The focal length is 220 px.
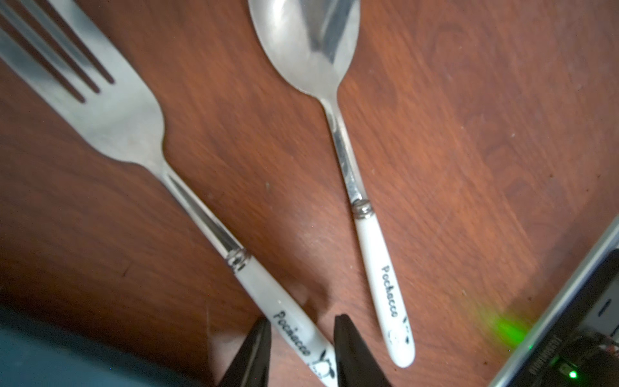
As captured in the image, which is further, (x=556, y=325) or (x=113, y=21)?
(x=556, y=325)

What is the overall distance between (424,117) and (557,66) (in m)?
0.089

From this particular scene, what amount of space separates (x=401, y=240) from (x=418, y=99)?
6.2 centimetres

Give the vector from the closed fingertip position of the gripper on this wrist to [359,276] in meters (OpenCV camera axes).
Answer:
(0.026, -0.014, 0.009)

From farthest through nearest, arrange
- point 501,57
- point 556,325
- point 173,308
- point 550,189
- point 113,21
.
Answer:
1. point 556,325
2. point 550,189
3. point 501,57
4. point 173,308
5. point 113,21

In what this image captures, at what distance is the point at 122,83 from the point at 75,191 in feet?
0.112

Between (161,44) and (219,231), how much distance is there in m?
0.057

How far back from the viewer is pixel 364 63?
0.281ft

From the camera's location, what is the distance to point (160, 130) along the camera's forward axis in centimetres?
6.9

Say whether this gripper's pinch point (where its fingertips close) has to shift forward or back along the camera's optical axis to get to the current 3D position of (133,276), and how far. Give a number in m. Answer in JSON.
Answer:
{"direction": "back", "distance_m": 0.020}

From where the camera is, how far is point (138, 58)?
0.064 meters

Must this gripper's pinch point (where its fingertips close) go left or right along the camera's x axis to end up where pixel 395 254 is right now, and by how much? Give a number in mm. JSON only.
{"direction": "right", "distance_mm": 45}

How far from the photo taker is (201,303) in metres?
0.084

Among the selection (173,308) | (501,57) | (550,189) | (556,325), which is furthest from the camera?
(556,325)

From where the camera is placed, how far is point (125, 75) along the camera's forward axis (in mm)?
64

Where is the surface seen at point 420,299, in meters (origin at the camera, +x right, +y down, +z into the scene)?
(0.063, 0.054, 0.120)

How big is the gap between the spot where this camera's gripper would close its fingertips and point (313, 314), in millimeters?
6

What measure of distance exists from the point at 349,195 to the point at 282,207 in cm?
2.9

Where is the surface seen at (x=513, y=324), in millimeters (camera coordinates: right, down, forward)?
(148, 86, 154)

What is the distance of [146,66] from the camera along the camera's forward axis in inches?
2.57

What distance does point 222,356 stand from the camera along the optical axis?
0.092 metres

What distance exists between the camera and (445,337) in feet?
0.436

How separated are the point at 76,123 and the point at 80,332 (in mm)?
66

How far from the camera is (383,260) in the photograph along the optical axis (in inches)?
3.73

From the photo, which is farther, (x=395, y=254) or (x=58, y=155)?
(x=395, y=254)

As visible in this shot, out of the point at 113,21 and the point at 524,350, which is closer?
the point at 113,21

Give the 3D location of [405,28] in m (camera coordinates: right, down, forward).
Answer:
(0.040, -0.063, 0.087)
